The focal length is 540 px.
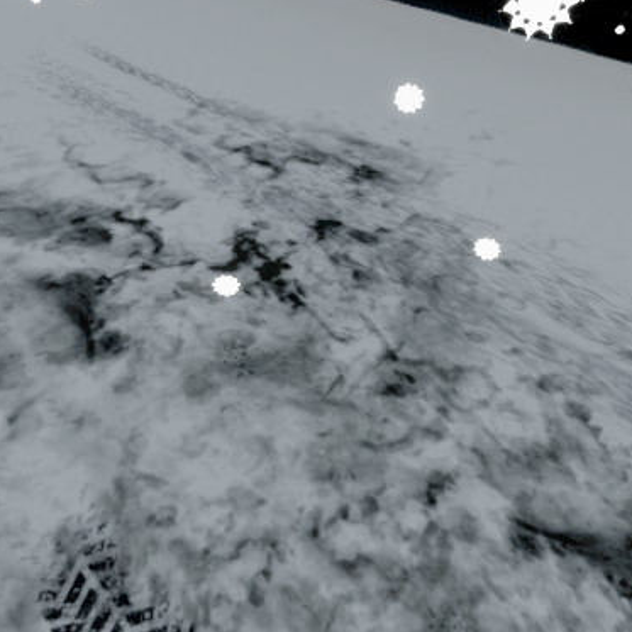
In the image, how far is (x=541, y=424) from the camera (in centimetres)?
247

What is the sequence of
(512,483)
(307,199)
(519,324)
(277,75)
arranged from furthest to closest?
(277,75) → (307,199) → (519,324) → (512,483)

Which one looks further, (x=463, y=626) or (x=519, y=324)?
(x=519, y=324)

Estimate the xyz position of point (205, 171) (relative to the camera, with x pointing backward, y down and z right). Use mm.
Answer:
(-3794, -1048, -798)

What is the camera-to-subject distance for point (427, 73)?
5.89 metres

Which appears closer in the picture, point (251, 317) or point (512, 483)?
point (512, 483)

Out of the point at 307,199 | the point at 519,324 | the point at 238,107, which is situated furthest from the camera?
the point at 238,107

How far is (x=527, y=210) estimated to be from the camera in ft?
12.5

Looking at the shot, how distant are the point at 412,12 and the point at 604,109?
387 centimetres

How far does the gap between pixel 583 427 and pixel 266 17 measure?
677 cm

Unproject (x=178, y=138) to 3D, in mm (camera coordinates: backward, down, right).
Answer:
(-4130, -1417, -1090)

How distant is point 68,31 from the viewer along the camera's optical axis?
19.3 feet

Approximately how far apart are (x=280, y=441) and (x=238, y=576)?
0.54 metres

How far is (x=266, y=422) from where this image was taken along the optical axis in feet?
7.61

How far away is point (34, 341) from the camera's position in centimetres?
247

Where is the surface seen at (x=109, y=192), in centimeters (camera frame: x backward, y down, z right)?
(-345, -82, -137)

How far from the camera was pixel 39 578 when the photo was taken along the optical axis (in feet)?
5.86

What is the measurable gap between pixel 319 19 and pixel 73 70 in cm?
377

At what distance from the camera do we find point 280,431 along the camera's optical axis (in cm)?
228

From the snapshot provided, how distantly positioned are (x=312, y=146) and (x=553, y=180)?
1.89 meters

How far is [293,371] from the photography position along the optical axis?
8.27 ft

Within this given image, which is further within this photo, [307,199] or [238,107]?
[238,107]

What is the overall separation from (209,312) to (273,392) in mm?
596
